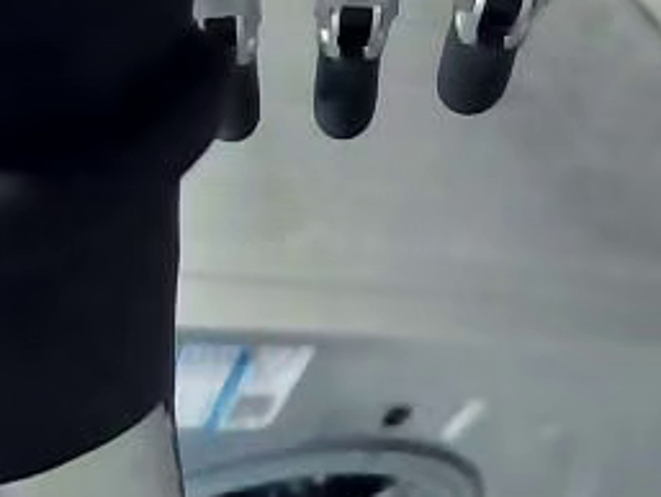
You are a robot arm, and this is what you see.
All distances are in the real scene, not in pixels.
direct distance pixel <469, 65>–pixel <343, 73> - 0.027m.
pixel <492, 70> distance from lens - 0.172m.
pixel <245, 454> distance from viewpoint - 0.390m.
closer one (pixel <101, 405>, pixel <343, 73>) - Pixel <101, 405>.
camera-to-pixel <168, 480> distance - 0.076m.
depth of pixel <469, 65> - 0.171m.
